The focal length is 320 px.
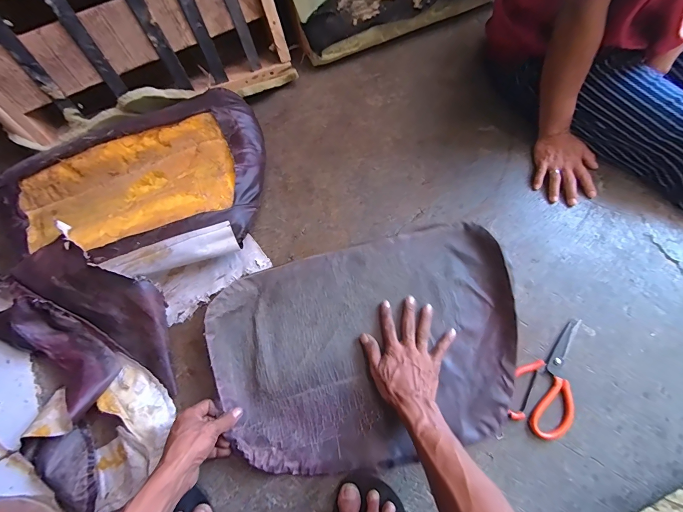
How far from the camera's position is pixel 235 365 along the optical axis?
540 mm

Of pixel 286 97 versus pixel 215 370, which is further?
pixel 286 97

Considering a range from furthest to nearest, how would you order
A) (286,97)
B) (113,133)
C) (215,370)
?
(286,97) → (113,133) → (215,370)

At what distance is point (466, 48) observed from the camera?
713 millimetres

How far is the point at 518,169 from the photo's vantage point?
24.79 inches

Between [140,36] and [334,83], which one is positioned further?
[334,83]

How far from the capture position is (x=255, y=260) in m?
0.60

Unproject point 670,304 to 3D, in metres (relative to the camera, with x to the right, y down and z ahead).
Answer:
(0.565, 0.083, 0.542)

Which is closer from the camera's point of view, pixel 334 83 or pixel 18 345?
pixel 18 345

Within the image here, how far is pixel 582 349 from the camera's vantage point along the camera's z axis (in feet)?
1.73

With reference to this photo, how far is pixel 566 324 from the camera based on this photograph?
54.0 cm

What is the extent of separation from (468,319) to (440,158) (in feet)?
1.09

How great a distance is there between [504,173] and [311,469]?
0.64 m

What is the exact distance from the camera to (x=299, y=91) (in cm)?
71.7

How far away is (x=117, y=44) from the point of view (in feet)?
1.92

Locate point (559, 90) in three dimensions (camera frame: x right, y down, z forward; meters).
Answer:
(0.378, -0.288, 0.547)

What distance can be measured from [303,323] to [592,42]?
2.094ft

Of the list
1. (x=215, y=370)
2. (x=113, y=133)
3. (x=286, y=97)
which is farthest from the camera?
(x=286, y=97)

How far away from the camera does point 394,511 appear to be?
456 millimetres

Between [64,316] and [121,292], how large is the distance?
11.8 centimetres

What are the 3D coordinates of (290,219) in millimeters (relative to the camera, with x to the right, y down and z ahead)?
(-103, -72, 628)

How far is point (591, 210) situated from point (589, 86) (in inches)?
8.75

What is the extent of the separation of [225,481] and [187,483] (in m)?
0.10
